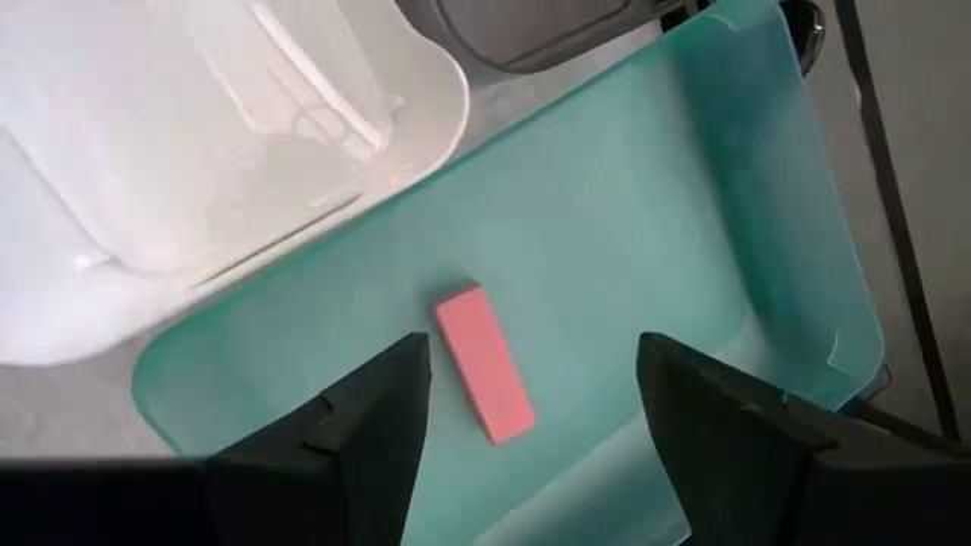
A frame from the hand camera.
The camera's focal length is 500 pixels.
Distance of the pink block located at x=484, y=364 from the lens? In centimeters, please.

The camera is 22.7 centimeters from the pink block located at x=484, y=364.

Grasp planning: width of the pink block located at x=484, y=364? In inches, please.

About 1.0 inches across.

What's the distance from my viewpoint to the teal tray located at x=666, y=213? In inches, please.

Roughly 10.1 inches from the viewpoint.

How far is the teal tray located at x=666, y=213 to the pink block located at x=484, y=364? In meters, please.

About 0.123 meters.

